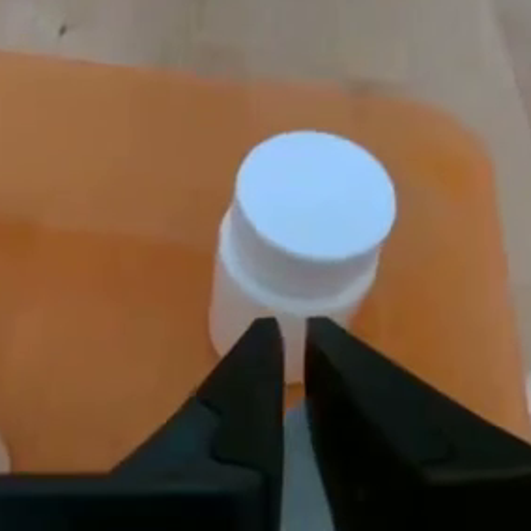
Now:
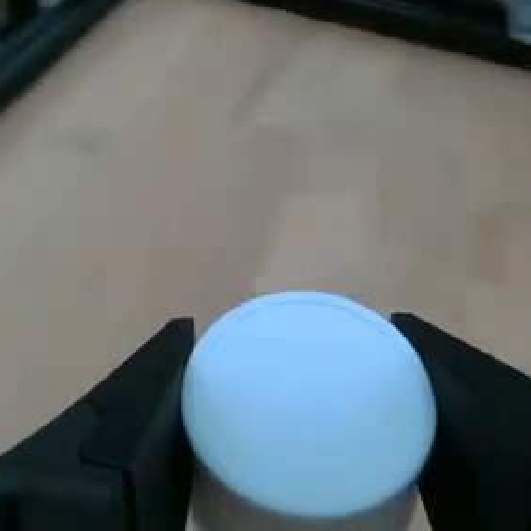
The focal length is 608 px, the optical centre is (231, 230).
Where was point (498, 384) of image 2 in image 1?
on the gripper
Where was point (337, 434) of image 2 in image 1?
moved
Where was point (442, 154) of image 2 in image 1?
out of view
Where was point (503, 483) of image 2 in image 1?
on the gripper
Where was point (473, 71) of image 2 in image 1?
out of view
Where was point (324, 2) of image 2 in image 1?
out of view
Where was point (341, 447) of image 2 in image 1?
moved
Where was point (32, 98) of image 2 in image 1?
out of view
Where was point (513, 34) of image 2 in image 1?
out of view
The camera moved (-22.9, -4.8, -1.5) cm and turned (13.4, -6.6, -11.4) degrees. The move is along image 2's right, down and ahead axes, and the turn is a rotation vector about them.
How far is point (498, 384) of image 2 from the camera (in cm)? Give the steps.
Same point in image 1: it moves with the camera, so can't triangulate
Estimated depth ~ 7.6 cm
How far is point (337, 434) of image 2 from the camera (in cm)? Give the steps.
Same point in image 1: it moved, so can't triangulate
Estimated depth ~ 7.6 cm
